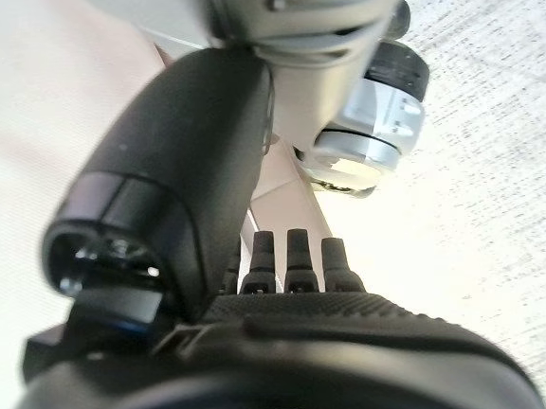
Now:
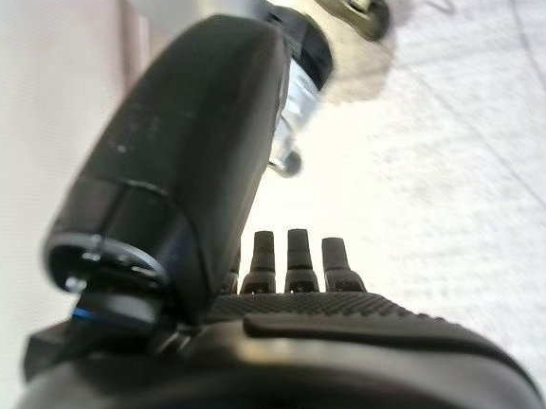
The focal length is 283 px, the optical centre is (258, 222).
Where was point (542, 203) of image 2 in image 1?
out of view
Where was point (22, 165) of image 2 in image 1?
hidden
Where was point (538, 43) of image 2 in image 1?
out of view
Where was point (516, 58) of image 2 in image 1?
out of view
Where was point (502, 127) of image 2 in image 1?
out of view
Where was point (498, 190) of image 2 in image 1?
out of view
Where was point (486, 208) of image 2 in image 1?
out of view
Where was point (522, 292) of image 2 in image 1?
out of view
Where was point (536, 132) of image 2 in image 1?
out of view
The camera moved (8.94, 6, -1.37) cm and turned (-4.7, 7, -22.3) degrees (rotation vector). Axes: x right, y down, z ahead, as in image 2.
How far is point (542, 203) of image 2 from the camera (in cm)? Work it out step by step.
In image 1: out of view, so can't triangulate
Depth ≈ 48.5 cm
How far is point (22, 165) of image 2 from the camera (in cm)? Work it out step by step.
In image 1: hidden, so can't triangulate
Depth ≈ 28.9 cm
